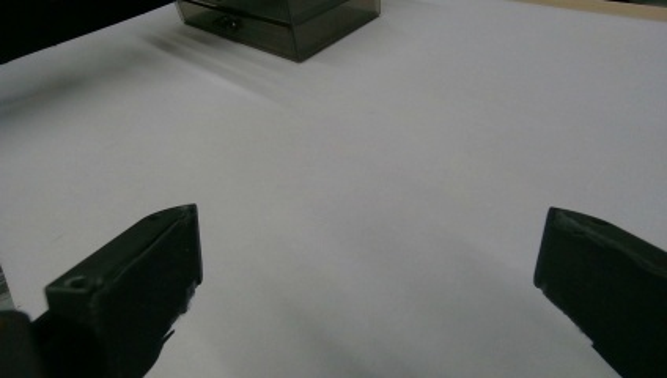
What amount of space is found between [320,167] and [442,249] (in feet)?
0.32

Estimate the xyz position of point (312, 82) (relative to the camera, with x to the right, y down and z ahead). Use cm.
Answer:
(-1.9, -9.6, 31.0)

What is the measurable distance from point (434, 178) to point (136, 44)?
1.407 ft

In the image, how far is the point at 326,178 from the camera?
0.22m

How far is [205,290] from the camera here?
0.18 m

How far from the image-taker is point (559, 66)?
0.28 m

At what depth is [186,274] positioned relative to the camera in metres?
0.08

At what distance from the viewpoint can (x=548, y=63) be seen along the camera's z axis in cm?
28.0

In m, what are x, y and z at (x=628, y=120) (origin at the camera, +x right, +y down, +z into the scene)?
(0.194, -0.045, 0.222)

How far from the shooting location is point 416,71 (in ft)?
0.98

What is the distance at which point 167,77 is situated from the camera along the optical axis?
14.08 inches

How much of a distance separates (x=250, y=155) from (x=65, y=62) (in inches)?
14.32

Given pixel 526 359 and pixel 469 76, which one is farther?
pixel 469 76

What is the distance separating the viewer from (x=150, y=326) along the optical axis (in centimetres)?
6.9

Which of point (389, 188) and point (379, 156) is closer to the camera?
point (389, 188)

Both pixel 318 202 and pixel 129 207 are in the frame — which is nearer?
pixel 318 202

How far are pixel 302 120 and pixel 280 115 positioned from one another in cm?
2.1

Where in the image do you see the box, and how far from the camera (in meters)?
(283, 19), 0.319 meters
